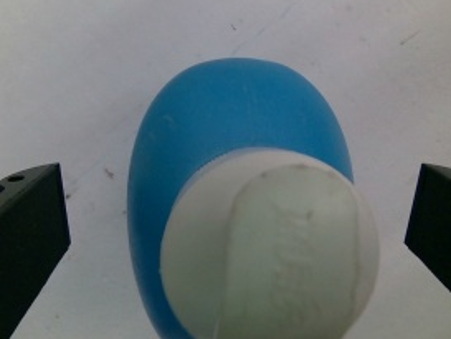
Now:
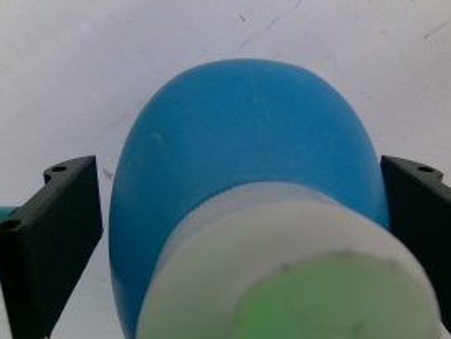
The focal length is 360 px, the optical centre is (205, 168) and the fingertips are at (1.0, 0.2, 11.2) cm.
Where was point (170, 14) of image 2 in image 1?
[167, 23]
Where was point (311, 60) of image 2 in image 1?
[297, 65]
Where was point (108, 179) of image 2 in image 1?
[109, 178]
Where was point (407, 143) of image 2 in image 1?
[388, 141]
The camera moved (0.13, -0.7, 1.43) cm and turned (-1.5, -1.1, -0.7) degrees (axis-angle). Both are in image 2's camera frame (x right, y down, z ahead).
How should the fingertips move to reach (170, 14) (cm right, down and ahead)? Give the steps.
Match in image 1: (167, 23)
Lens distortion: small
With the camera's turn undone = (167, 23) rotated by (1.5, 1.1, 0.7) degrees = (175, 12)
Parallax in x = 175 − 170 = 5 px, too small to triangulate
Estimated depth ≈ 20.5 cm
Right of the camera = (x − centre x) × depth / focal length = (170 − 205) × 20.5 / 360 = -2.0 cm
Down from the camera = (y − centre y) × depth / focal length = (14 − 168) × 20.5 / 360 = -8.8 cm
Offset = (right, down, depth) − fingertips = (-2.0, -8.8, 20.5) − (1.0, 0.2, 11.2) = (-3.0, -9.0, 9.3) cm
Would closing now pinch that exact spot? no
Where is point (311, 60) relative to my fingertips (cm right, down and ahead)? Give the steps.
Match in image 1: (297, 65)
Lens distortion: small
With the camera's turn undone = (297, 65) rotated by (1.5, 1.1, 0.7) degrees = (306, 55)
Parallax in x = 306 − 311 = -5 px, too small to triangulate
Estimated depth ≈ 21.2 cm
Right of the camera = (x − centre x) × depth / focal length = (311 − 205) × 21.2 / 360 = 6.2 cm
Down from the camera = (y − centre y) × depth / focal length = (60 − 168) × 21.2 / 360 = -6.4 cm
Offset = (right, down, depth) − fingertips = (6.2, -6.4, 21.2) − (1.0, 0.2, 11.2) = (5.2, -6.6, 10.0) cm
Would closing now pinch that exact spot? no
